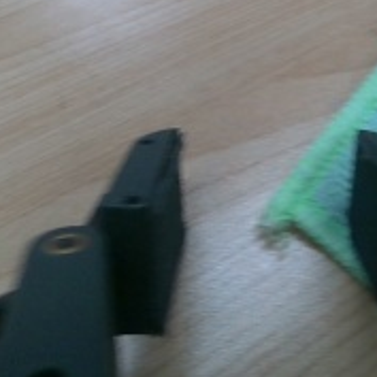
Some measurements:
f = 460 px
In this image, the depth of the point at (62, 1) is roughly 0.146 m.
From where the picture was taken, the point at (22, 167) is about 0.120 m away.
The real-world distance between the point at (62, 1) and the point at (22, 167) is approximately 0.059 m.
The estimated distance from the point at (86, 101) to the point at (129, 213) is 0.064 m.
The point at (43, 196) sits 0.116 m from the camera.
